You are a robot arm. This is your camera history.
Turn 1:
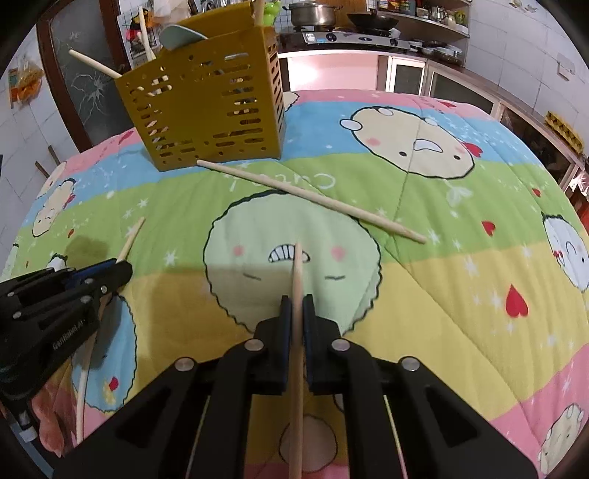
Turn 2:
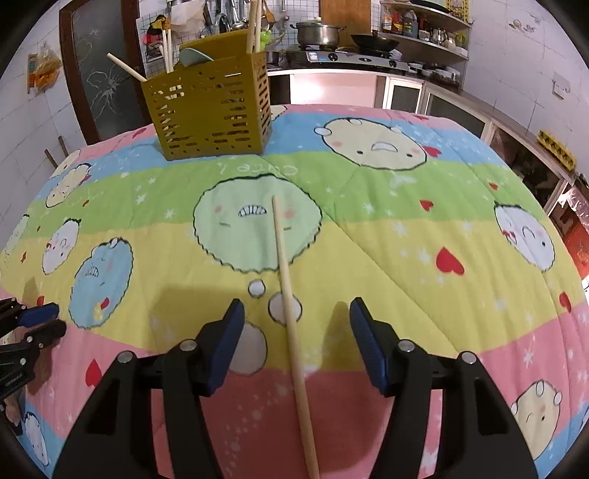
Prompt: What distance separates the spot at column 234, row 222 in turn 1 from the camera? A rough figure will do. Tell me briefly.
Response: Estimated at 158 mm.

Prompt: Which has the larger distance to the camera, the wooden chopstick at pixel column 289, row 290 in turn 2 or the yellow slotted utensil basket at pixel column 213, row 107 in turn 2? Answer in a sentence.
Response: I think the yellow slotted utensil basket.

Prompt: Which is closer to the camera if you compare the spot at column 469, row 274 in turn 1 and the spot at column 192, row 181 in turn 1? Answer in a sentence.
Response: The spot at column 469, row 274 in turn 1 sits closer.

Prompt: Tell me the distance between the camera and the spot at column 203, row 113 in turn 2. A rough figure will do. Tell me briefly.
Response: Roughly 226 mm.

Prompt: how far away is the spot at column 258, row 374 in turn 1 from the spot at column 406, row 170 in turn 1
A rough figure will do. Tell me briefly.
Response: Somewhere around 189 mm.

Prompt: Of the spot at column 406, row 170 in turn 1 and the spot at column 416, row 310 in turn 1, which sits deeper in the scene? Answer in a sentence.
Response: My answer is the spot at column 406, row 170 in turn 1.

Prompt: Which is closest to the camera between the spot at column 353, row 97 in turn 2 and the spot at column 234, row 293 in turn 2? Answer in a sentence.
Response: The nearer one is the spot at column 234, row 293 in turn 2.

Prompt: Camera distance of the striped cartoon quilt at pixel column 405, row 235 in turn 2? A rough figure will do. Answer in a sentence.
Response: It's about 165 mm away.

